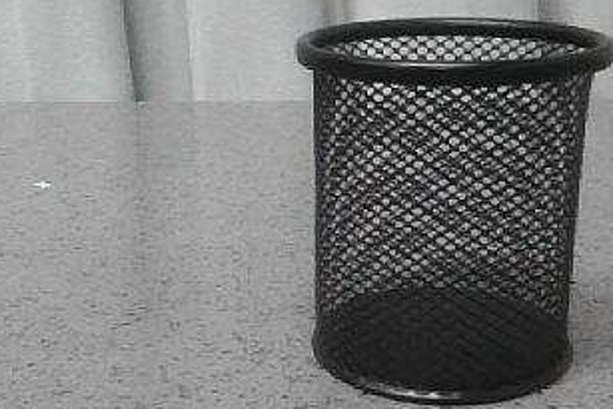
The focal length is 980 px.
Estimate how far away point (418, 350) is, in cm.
27.6
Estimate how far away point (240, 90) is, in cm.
67.3
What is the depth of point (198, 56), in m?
0.668
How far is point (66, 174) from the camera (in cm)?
68.5
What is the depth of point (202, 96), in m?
0.682
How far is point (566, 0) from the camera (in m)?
0.697
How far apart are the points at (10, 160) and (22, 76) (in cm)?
6.3
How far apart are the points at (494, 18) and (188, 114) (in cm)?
22.7
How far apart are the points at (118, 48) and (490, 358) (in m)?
0.475
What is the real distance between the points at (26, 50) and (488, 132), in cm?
53.6
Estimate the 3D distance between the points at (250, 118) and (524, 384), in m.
0.444
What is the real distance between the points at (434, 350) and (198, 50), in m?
0.453
